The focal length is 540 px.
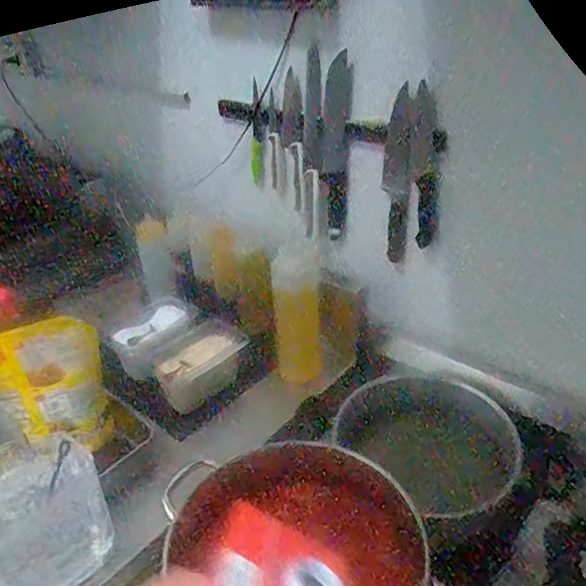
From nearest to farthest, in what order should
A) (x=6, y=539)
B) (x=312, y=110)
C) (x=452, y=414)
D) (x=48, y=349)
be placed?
1. (x=6, y=539)
2. (x=48, y=349)
3. (x=452, y=414)
4. (x=312, y=110)

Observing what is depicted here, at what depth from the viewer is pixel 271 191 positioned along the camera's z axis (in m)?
1.039

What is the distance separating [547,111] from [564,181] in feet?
0.381

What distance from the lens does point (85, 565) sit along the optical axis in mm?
649

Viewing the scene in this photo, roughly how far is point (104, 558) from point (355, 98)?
2.369 feet

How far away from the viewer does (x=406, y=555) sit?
1.857ft

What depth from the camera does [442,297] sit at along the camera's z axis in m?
0.909

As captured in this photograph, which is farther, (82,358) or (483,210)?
(483,210)

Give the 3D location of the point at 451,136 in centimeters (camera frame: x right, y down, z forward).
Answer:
(22.5, -22.3, 76.9)

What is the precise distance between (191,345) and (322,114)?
0.428 m

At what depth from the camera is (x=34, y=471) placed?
63.3cm

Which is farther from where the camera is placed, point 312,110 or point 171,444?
point 312,110

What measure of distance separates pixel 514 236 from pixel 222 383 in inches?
20.38

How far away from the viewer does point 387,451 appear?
2.497ft

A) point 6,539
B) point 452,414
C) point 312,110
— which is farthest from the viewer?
point 312,110

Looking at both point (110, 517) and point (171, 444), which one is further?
point (171, 444)

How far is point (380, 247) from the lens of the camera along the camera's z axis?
900mm

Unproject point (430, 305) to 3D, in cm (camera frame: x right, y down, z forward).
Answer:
(23.2, 2.2, 91.6)

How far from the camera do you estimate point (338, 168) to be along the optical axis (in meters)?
0.913

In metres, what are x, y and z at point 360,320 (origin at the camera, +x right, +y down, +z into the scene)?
(0.115, 0.047, 0.922)

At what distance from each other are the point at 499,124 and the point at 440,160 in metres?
0.093

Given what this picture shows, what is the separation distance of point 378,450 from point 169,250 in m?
0.577

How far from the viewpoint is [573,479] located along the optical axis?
2.366 feet
